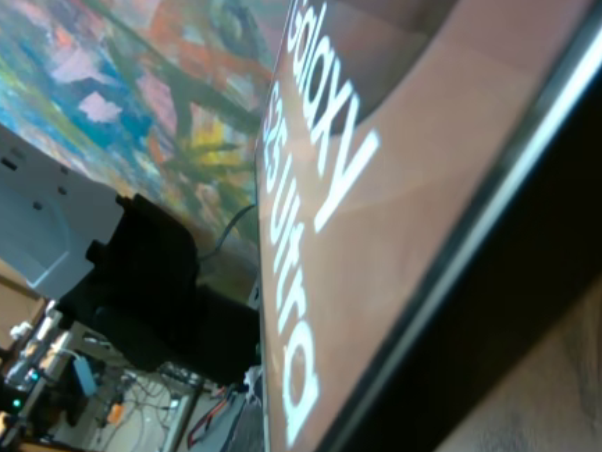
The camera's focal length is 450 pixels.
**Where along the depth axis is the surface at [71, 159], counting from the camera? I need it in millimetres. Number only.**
1448

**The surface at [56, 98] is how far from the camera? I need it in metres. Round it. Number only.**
1.19

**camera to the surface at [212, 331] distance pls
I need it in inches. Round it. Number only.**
12

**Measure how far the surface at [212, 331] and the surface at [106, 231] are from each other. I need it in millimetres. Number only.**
100

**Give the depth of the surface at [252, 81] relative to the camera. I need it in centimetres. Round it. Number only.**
92

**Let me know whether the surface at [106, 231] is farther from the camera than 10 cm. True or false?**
true

